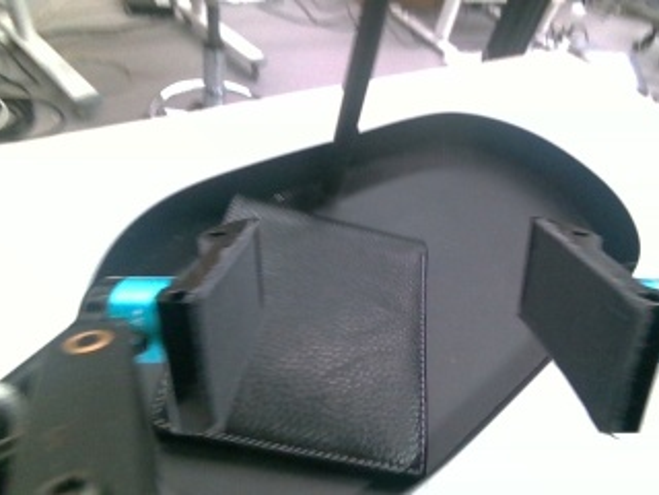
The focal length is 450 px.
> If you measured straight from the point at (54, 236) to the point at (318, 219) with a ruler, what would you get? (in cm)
About 12.0 cm
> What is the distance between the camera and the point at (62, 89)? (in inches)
About 48.8 in
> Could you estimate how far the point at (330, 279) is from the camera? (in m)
About 0.196 m
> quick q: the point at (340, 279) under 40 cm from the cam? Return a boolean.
True
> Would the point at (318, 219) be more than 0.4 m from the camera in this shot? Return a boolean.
False
